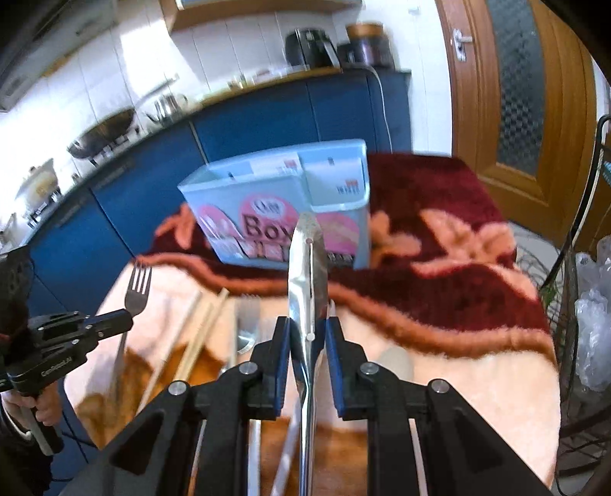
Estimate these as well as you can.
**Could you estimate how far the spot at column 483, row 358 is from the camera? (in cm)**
12.5 centimeters

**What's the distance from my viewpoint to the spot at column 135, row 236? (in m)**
0.631 meters

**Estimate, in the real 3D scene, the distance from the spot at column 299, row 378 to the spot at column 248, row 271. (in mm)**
169 millimeters

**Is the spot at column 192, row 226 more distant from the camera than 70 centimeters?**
Nope

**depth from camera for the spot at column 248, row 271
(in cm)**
25.6 centimeters

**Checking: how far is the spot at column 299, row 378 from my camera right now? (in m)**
0.103 meters

